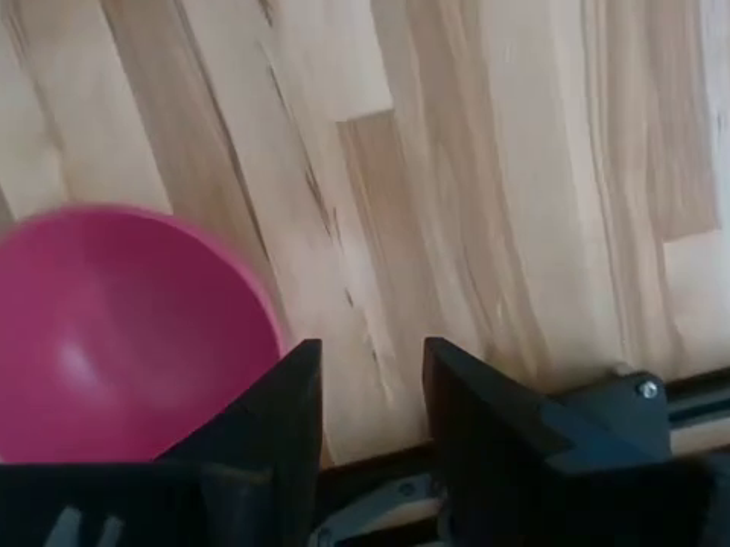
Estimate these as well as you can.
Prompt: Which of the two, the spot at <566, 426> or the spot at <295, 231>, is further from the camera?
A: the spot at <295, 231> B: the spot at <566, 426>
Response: A

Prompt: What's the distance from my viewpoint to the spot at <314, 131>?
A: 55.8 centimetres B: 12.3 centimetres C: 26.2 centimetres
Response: C

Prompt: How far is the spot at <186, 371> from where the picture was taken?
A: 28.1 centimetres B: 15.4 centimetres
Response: A

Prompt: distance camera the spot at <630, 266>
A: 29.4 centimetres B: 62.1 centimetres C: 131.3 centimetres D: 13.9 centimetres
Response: A

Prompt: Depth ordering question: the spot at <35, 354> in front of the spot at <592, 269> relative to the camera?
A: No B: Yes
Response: B

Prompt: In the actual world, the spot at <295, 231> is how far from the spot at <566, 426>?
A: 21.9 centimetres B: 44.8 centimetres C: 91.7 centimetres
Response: A

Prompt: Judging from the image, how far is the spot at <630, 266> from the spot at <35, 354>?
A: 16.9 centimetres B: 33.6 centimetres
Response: B

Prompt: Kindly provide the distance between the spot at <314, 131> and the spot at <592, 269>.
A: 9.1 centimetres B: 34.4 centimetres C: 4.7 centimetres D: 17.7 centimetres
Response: D

